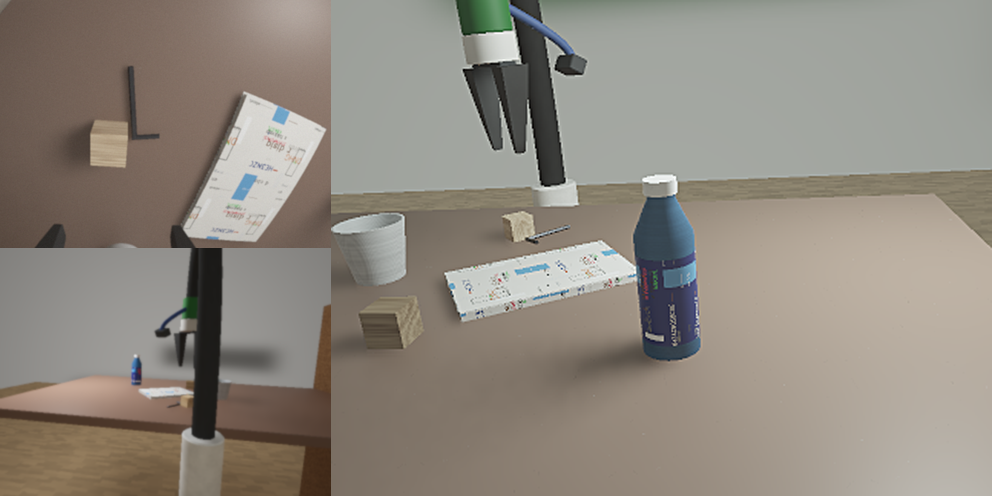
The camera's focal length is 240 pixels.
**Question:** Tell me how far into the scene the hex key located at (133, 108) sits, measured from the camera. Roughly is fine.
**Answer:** 0.24 meters.

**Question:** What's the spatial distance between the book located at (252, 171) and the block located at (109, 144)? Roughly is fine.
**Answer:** 0.19 meters.

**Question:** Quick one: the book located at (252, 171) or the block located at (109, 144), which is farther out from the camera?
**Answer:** The book.

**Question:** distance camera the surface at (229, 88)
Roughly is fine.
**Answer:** 0.26 meters.

